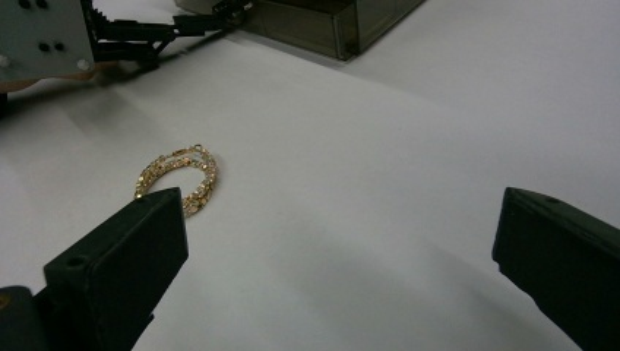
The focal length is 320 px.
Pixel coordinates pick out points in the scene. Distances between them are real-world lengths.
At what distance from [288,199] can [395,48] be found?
0.430ft

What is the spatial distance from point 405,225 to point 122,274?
10.3 cm

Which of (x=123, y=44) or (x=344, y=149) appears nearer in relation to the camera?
(x=344, y=149)

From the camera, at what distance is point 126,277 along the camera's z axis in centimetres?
6.4

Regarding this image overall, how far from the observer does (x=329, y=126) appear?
177 millimetres

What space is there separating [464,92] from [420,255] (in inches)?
3.95

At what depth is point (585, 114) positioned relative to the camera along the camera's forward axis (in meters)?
0.147

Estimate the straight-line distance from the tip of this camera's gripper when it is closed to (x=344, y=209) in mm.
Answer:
31

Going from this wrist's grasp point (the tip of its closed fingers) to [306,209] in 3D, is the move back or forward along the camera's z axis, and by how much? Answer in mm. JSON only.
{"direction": "forward", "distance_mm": 33}

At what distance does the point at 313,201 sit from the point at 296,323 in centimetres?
5.4

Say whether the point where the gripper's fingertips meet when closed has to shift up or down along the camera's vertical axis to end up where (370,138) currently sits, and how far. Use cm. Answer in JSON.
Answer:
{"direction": "up", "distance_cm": 2.6}

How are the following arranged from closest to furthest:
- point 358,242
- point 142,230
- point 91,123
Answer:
point 142,230 → point 358,242 → point 91,123

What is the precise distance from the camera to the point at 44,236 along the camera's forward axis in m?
0.168

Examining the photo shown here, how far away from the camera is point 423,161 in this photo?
0.149 meters

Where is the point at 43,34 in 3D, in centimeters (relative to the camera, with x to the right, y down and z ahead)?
(-15.4, -8.1, 18.2)

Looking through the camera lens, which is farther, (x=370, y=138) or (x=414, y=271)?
(x=370, y=138)

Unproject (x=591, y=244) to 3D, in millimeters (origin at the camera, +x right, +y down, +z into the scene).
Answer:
(55, 14, 62)

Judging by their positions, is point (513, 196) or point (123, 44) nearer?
point (513, 196)

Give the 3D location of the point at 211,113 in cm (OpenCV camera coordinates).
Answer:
(-6.4, -4.0, 20.7)

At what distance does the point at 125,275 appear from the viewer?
0.063 m

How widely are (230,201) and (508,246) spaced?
4.65 inches

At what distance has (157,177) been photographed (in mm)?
177

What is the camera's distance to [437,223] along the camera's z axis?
0.129m

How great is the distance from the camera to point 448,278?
0.114 metres

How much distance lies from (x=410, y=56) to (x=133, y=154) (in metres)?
0.185

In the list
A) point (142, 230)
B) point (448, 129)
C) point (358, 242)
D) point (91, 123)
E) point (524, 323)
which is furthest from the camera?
point (91, 123)

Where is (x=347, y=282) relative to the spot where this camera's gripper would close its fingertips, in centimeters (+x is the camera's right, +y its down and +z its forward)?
(0.6, 3.4, 0.8)
